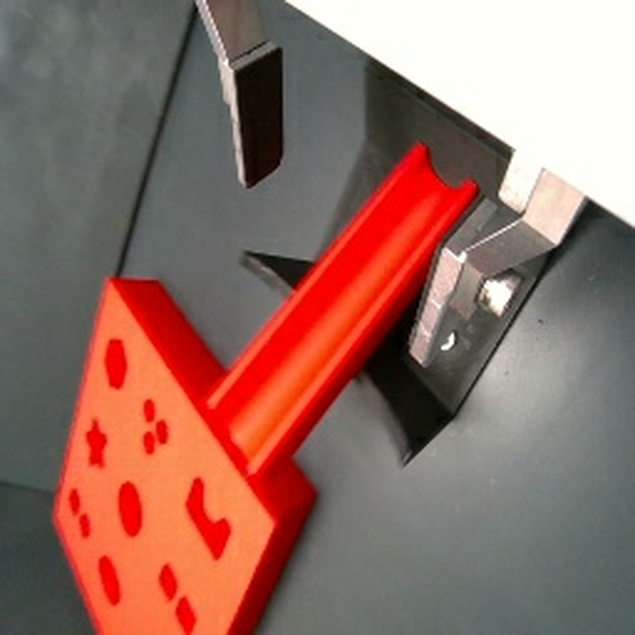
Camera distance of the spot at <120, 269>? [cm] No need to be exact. 42
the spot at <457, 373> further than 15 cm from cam yes
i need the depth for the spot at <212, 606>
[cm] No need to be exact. 28
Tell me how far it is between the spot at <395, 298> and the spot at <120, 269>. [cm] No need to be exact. 35
